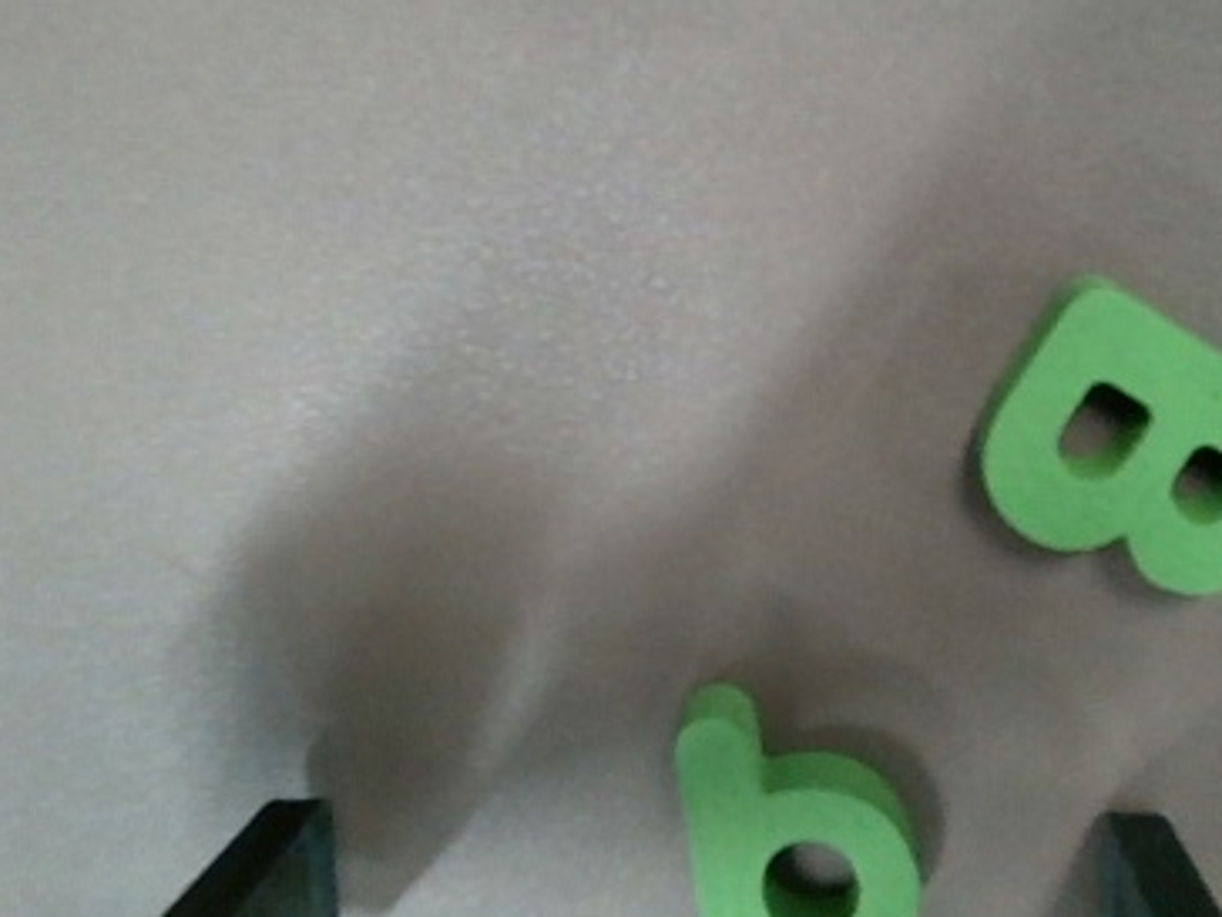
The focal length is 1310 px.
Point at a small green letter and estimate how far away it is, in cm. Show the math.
Position in the image: (757, 804)
Edges: (691, 847), (904, 816)
Size in the image = √((904 - 691)² + (847 - 816)²) = 215 px
Real size ≈ 2.3 cm
Distance = focal length · real size / size in the image = 1310 · 2.3 / 215 = 14.0 cm
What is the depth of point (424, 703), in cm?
14.6
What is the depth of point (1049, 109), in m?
0.128
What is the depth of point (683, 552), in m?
0.140
